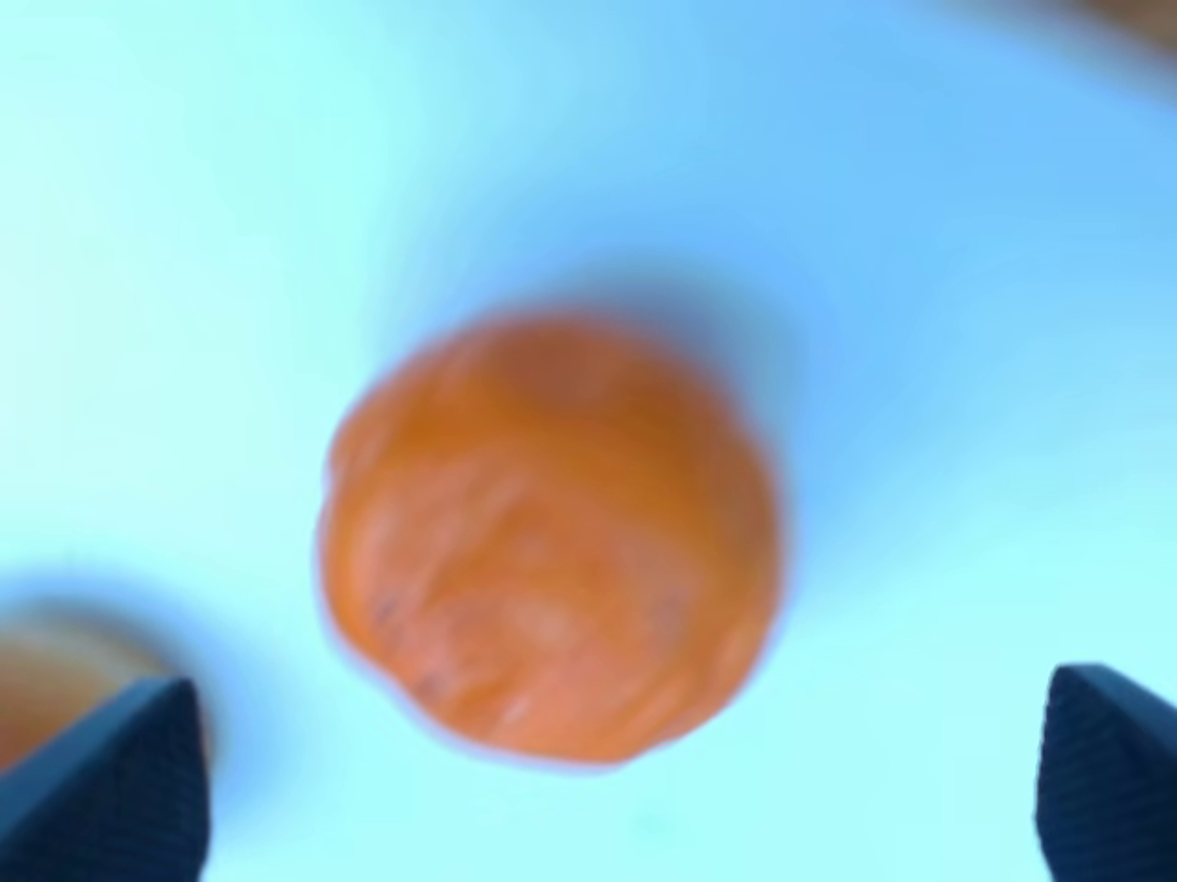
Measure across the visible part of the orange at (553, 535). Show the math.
Actual size: about 7.6 cm
Opposite edges: (524, 753), (583, 317)
Apparent size = sqrt((583 - 524)^2 + (753 - 317)^2) = 440 px
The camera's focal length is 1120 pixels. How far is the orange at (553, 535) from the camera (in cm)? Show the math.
Depth = focal length * actual size / apparent size = 1120 * 7.6 / 440 = 19.3 cm
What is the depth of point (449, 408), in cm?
19.1
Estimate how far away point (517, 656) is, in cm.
18.3
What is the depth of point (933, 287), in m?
0.201
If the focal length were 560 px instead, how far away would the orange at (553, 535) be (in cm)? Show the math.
Depth = focal length * actual size / apparent size = 560 * 7.6 / 440 = 9.7 cm
